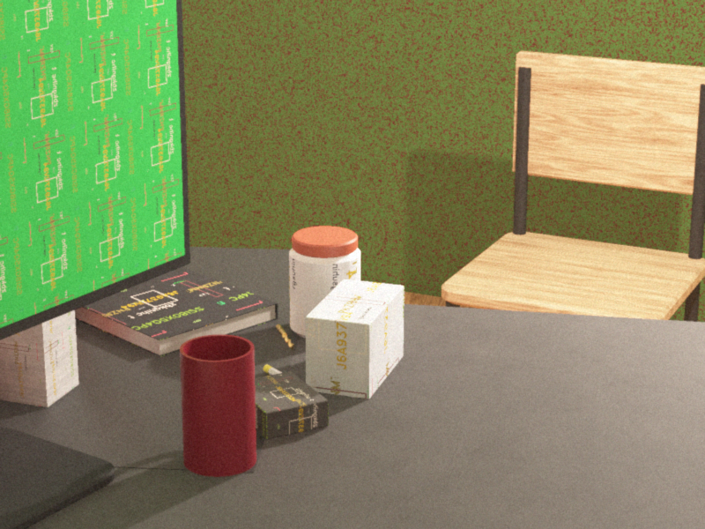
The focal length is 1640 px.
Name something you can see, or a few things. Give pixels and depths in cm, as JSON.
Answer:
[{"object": "mug", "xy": [218, 405], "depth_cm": 147.2}, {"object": "jar", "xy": [319, 268], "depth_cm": 178.3}]

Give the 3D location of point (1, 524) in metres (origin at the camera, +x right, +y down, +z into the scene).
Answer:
(-0.296, 0.219, 1.386)

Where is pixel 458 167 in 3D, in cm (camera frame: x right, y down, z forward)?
(28.1, -25.5, 434.9)

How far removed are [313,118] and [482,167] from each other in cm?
50.3

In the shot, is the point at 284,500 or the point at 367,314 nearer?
the point at 284,500

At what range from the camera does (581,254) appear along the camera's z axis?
11.076 ft

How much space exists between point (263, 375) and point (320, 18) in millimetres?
2782

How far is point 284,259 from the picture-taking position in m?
2.084

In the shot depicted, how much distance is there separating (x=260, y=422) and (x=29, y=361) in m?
0.245

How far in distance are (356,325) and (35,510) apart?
1.281 feet

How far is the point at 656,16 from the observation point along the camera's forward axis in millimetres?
4003

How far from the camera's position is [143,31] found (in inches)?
59.96

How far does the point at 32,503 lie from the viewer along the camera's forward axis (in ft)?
4.665

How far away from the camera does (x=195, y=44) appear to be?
4.586 meters

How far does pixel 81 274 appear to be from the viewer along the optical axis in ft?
4.971

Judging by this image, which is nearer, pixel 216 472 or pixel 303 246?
pixel 216 472

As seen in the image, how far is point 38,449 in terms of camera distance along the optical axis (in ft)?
5.009
